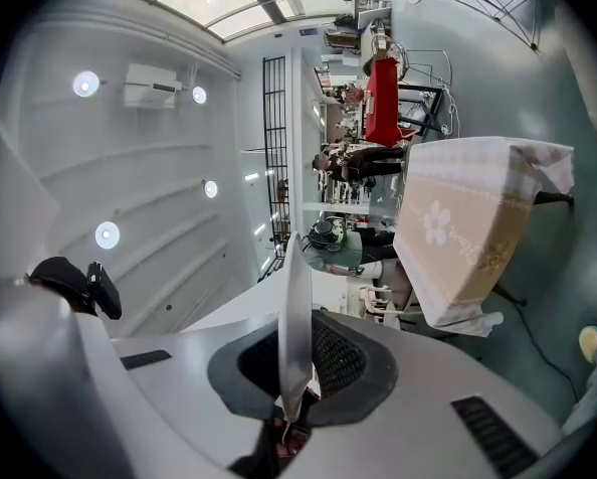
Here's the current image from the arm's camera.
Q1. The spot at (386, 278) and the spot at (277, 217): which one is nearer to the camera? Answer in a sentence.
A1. Pretty sure it's the spot at (386, 278).

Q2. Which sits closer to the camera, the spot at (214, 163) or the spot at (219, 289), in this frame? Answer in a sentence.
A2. The nearer one is the spot at (214, 163).

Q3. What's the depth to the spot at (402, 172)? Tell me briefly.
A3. Maybe 2.05 m.

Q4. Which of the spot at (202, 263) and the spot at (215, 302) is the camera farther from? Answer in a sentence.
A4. The spot at (215, 302) lies farther out.

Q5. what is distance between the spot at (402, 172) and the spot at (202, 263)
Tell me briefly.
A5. Roughly 6.87 m in a straight line.

